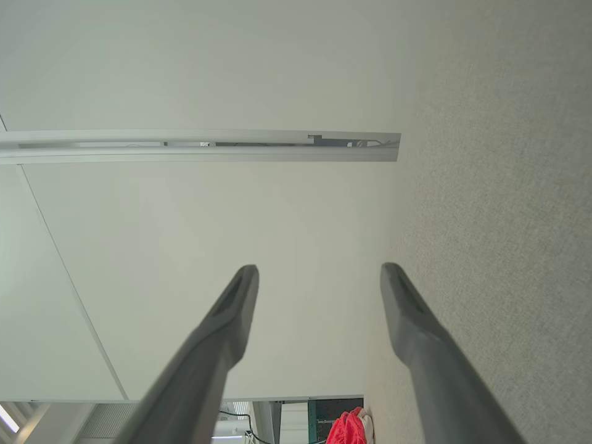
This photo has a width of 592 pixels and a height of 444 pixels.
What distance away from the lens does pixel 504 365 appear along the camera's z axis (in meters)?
0.205

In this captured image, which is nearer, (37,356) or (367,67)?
(367,67)

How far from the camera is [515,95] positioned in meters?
0.206

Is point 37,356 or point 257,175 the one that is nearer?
point 257,175

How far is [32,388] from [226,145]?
1.292 meters

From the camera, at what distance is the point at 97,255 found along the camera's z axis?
3.153ft

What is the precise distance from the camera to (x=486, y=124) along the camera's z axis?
0.793 ft

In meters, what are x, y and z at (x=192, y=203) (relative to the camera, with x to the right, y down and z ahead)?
(-0.293, -0.052, 0.890)

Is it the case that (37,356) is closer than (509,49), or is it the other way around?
(509,49)

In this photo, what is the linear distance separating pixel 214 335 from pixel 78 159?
38.15 inches

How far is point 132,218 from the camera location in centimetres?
91.1

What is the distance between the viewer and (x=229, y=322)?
8.2cm

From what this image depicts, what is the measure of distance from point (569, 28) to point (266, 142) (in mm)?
707

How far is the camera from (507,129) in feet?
0.696

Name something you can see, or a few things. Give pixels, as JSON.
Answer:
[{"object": "garment", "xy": [347, 430]}]

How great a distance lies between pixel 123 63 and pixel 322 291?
31.73 inches

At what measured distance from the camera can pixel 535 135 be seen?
0.184 metres

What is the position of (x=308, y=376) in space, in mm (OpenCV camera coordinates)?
(45, 604, 1138)
